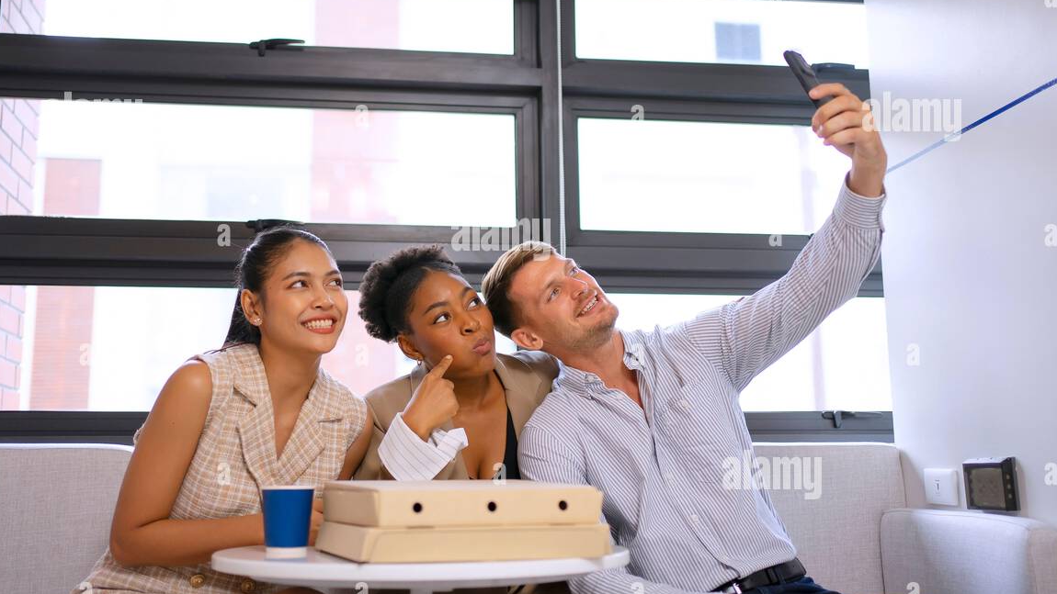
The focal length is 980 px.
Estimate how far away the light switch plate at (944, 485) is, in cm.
233.8
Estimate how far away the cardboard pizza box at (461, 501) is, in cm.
130.8
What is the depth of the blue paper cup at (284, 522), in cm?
135.9
